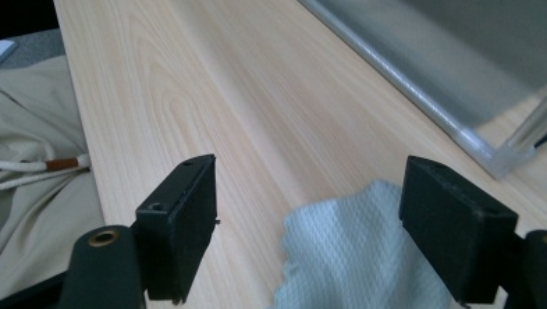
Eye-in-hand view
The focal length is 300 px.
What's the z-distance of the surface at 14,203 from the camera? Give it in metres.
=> 0.284 m
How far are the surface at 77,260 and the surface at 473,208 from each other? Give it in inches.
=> 3.3 in
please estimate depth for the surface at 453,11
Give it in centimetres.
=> 24.6 cm
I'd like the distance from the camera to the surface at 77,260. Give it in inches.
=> 2.3 in
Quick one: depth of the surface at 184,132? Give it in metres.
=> 0.221 m
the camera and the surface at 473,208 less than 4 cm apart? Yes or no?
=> no
